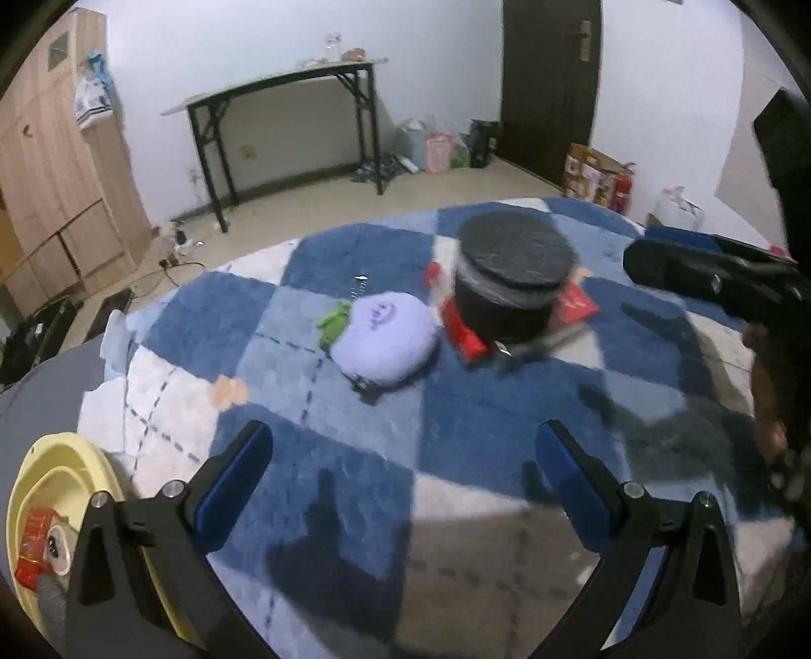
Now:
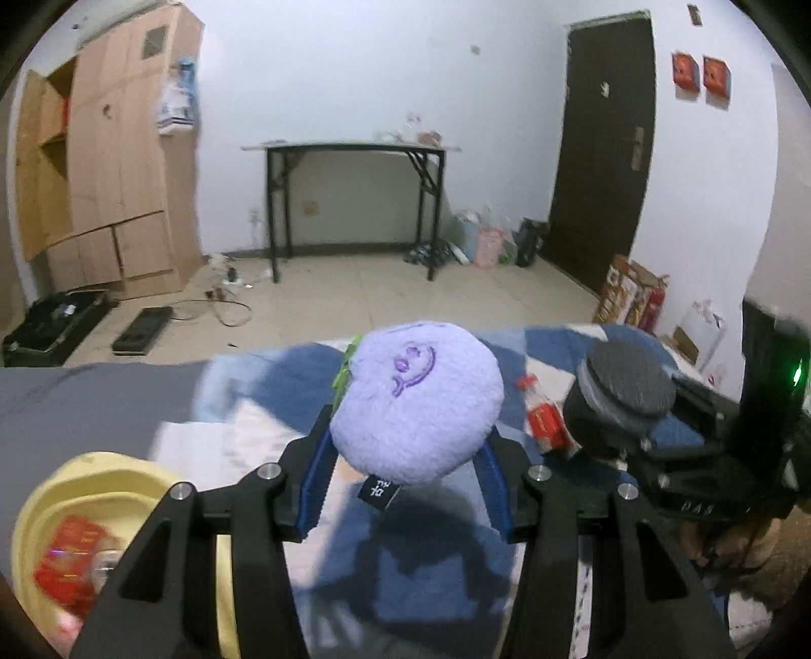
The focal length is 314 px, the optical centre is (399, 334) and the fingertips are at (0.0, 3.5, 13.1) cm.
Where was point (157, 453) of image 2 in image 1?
[81, 424]
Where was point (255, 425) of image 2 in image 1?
[148, 369]
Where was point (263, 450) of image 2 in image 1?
[155, 393]
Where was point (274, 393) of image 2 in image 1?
[163, 332]
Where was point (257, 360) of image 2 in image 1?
[154, 305]
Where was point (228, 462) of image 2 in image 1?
[129, 413]
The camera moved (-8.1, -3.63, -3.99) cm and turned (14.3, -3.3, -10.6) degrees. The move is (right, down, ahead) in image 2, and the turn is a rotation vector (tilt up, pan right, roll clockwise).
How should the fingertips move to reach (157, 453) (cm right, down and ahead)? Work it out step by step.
Match in image 1: (81, 424)
Lens distortion: too large to triangulate
Depth ≈ 19.5 cm
Right of the camera ≈ -20.9 cm
Down from the camera ≈ 10.3 cm
From the fingertips = (right, down, depth) − fingertips = (-20.9, 10.3, 19.5) − (0.0, 3.5, 13.1) = (-20.9, 6.8, 6.4) cm
Is that point where the fingertips would close? no
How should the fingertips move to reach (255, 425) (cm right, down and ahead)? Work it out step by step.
Match in image 1: (148, 369)
Lens distortion: too large to triangulate
Depth ≈ 23.9 cm
Right of the camera ≈ -12.3 cm
Down from the camera ≈ 7.7 cm
From the fingertips = (right, down, depth) − fingertips = (-12.3, 7.7, 23.9) − (0.0, 3.5, 13.1) = (-12.3, 4.2, 10.8) cm
Is that point where the fingertips would close? no
